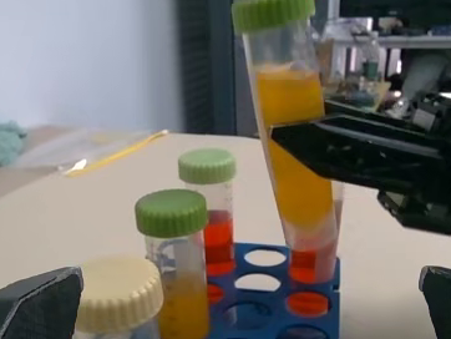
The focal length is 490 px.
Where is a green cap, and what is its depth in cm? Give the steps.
Location: (171, 213)
Edge pixels: (136, 213), (207, 213)
Span in pixels = 207 - 136 = 71 px
Physical span: about 3.2 cm
Depth = focal length * physical span / span in pixels = 490 * 3.2 / 71 = 22.1 cm
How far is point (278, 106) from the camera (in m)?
0.21
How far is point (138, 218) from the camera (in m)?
0.22
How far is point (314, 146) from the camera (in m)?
0.21
